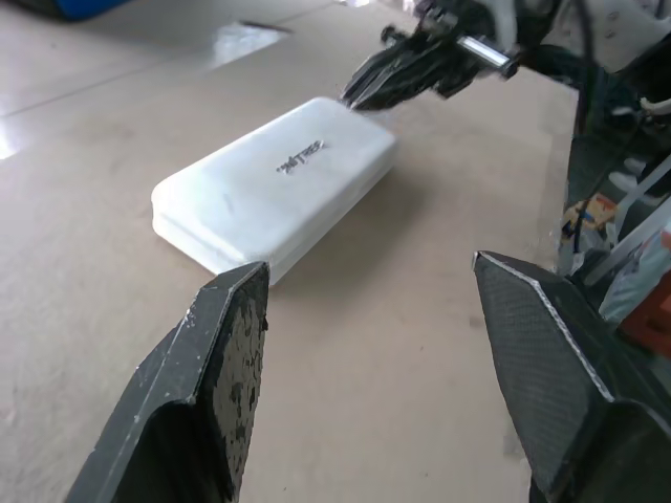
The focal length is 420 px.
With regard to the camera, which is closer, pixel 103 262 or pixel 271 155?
pixel 103 262

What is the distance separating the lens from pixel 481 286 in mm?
100

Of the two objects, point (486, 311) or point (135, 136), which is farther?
point (135, 136)

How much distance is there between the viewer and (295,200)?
259 mm

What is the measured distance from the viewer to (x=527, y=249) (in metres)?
0.313

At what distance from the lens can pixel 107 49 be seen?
0.340m

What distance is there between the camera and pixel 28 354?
171 mm

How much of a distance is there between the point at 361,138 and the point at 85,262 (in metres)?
0.207

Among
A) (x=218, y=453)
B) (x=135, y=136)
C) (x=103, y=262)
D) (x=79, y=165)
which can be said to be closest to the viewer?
(x=218, y=453)

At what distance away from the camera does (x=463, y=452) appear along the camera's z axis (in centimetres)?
19.2

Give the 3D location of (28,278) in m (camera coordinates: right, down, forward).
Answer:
(-0.149, 0.012, 0.195)

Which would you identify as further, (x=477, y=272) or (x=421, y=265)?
(x=421, y=265)

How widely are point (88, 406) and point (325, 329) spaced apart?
0.112 metres

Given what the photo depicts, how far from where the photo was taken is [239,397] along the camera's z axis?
73mm

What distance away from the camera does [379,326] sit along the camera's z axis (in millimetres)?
231

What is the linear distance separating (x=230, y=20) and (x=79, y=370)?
1.317ft

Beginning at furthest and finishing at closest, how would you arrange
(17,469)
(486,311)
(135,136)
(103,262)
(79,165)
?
1. (135,136)
2. (79,165)
3. (103,262)
4. (17,469)
5. (486,311)

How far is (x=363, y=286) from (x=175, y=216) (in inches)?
4.57

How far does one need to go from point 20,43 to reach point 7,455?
31.3cm

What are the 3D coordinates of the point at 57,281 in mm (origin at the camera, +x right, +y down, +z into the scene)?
(-138, 14, 199)

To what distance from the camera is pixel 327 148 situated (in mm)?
303

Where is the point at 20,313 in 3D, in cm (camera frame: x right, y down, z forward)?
(-14.3, 2.7, 18.2)

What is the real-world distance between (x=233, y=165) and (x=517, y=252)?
0.700ft
